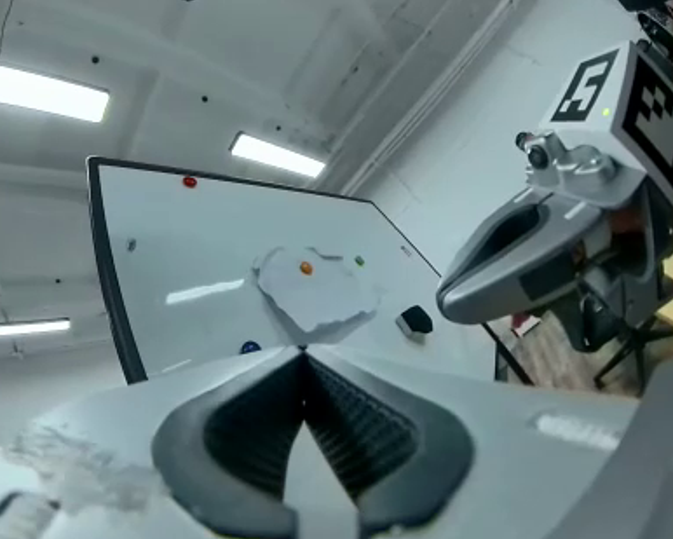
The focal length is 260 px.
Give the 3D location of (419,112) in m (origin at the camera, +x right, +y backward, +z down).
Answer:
(1.249, -3.275, -2.154)

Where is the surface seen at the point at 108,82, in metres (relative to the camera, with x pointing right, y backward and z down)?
(-1.872, -1.318, -1.477)

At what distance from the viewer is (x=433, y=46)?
9.488 ft

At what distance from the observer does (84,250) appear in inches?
91.81

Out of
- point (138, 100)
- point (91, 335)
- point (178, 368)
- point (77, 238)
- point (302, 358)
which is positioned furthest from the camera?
point (91, 335)

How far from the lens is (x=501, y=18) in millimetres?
2446

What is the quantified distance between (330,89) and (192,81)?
6.159 ft

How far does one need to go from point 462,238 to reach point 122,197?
3686mm

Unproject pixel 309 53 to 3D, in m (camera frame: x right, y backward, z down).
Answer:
(-0.235, -2.352, -2.446)

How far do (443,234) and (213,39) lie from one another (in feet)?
11.642

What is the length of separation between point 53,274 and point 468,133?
227.80 inches

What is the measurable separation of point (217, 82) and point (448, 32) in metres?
3.339

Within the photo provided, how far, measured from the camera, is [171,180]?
43.9cm

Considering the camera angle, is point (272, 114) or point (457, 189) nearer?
point (272, 114)

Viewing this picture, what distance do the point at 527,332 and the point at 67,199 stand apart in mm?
5261

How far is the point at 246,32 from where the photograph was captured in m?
1.747

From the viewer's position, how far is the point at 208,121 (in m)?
2.300

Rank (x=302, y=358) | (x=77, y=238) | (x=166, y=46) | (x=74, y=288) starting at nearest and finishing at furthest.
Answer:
(x=302, y=358) < (x=166, y=46) < (x=77, y=238) < (x=74, y=288)

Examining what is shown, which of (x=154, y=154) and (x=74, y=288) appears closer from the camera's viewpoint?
(x=154, y=154)

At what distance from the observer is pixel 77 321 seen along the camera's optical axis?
2.954 metres

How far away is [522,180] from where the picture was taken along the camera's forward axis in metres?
2.964

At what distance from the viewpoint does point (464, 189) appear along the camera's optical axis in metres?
3.322

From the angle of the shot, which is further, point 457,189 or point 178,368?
point 457,189
